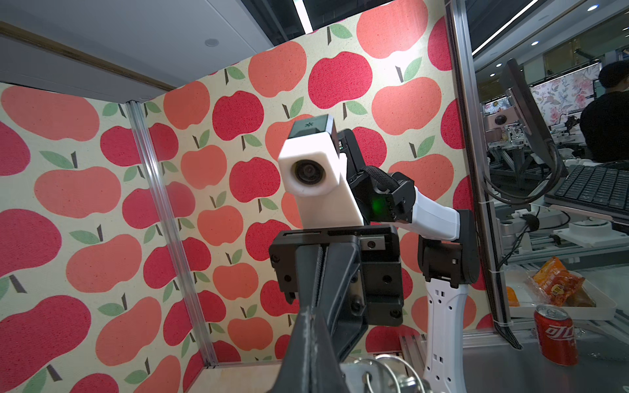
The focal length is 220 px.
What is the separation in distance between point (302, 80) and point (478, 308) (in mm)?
845

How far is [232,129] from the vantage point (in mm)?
744

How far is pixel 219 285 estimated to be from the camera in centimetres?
84.2

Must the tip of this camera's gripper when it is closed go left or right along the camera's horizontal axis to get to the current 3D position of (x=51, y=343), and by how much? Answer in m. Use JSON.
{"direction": "left", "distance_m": 0.585}

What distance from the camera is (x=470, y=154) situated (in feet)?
1.98

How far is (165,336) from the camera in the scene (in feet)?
2.46

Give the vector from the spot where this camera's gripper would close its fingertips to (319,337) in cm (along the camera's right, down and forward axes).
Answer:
(0.4, -0.5, -2.0)

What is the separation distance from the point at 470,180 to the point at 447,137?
132 mm

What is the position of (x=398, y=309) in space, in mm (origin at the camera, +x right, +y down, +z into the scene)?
(64, 78, 158)

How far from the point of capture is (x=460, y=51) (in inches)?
22.34

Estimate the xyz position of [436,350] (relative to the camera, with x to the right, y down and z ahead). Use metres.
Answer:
(0.232, 0.271, 0.403)

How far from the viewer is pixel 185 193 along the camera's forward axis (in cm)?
81.8

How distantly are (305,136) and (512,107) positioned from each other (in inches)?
26.07

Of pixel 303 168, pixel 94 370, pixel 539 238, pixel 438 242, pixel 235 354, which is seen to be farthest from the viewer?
pixel 539 238

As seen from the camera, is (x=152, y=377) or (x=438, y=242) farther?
(x=152, y=377)

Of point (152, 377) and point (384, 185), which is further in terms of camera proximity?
point (152, 377)

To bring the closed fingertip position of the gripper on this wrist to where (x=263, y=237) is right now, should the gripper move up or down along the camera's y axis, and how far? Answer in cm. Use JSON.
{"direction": "down", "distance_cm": 9.8}

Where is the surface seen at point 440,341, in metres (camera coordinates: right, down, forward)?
(0.239, 0.254, 0.401)

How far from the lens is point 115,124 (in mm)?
736

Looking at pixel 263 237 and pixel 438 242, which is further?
pixel 263 237

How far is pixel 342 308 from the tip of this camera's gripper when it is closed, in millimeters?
67

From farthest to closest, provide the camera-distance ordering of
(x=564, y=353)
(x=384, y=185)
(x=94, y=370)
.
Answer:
(x=94, y=370)
(x=564, y=353)
(x=384, y=185)

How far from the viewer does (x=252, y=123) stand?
727 millimetres

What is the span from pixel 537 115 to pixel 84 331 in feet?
3.67

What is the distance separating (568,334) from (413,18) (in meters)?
0.82

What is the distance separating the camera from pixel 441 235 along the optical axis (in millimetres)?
393

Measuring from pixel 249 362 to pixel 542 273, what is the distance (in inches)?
42.63
